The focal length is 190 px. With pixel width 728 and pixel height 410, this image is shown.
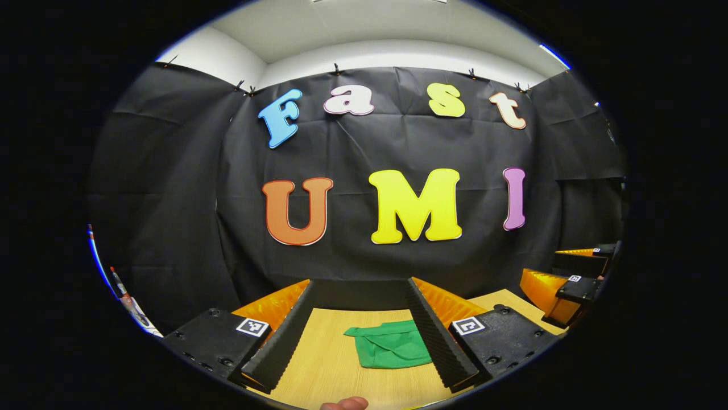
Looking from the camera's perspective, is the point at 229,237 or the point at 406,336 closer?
the point at 406,336

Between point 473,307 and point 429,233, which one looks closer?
point 473,307

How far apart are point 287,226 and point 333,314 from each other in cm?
43.8

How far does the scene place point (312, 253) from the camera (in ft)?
2.144

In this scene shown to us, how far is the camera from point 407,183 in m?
0.630

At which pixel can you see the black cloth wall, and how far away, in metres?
(397, 147), 0.649 metres

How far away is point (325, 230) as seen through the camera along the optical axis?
0.657m

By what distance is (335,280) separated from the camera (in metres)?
0.638

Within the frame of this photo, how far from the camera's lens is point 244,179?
674 millimetres

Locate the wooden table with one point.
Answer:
(324, 352)

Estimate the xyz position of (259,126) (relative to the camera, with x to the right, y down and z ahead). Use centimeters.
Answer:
(-52.0, -47.2, 72.1)

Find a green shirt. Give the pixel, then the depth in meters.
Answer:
(390, 344), 0.402 meters

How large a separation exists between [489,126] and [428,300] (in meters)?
0.870

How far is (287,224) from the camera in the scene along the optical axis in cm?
66.9

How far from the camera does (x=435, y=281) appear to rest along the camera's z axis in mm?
606

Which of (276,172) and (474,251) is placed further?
(276,172)

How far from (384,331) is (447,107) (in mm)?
1055

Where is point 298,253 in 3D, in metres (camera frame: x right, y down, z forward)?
(-0.248, 0.195, 0.657)

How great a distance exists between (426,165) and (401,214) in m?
0.225

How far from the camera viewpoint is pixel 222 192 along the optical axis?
64.8 centimetres
